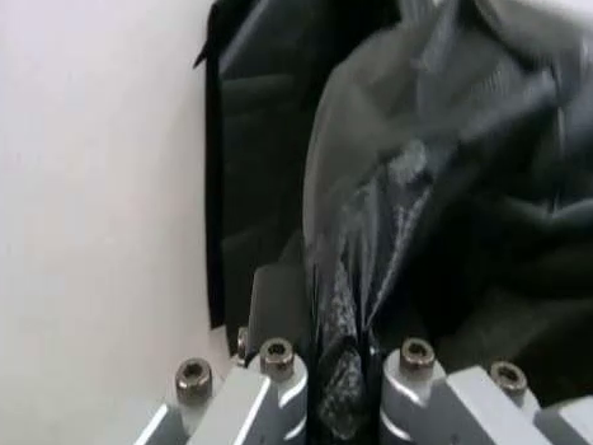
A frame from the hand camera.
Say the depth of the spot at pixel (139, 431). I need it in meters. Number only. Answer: 0.070
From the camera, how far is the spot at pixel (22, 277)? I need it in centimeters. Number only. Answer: 41.0
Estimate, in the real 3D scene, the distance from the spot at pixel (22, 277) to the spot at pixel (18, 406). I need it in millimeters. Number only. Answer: 125
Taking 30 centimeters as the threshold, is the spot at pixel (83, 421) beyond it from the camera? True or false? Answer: true
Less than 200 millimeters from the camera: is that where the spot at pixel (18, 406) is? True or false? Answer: false
